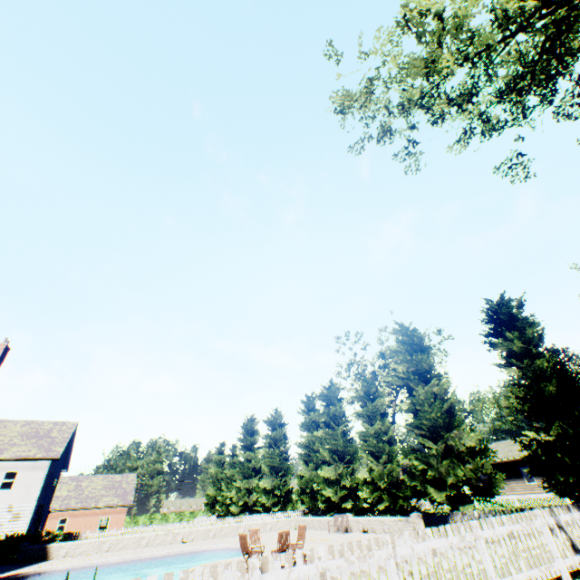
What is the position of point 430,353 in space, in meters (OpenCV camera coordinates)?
(10.70, 4.88, 22.17)

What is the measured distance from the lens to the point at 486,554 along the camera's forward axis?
6.24 meters

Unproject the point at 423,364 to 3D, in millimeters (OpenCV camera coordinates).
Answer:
(9881, 5527, 21438)

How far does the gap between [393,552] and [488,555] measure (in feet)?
8.99

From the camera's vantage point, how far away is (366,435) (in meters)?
23.1

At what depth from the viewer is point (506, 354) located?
57.0 ft

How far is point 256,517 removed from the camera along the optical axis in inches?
1117

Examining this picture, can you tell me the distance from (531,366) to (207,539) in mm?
26413

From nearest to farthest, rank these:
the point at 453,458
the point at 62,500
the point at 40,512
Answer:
1. the point at 453,458
2. the point at 40,512
3. the point at 62,500

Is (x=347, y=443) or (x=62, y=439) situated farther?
(x=62, y=439)

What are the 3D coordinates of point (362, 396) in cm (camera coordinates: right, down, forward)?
(640, 935, 2545)

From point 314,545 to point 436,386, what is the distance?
1287cm

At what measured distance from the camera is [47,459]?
27438 millimetres

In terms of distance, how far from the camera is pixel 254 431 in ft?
146

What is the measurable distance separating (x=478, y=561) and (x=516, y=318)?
51.1ft

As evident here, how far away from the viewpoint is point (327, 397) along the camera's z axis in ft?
95.6

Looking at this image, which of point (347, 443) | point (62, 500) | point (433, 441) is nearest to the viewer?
point (433, 441)

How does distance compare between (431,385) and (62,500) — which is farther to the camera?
(62,500)

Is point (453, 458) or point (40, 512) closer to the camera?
point (453, 458)

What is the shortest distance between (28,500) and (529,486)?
4919cm

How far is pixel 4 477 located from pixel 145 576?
73.3 ft

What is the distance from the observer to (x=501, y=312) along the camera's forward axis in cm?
1767

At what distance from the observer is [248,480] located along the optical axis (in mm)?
40125
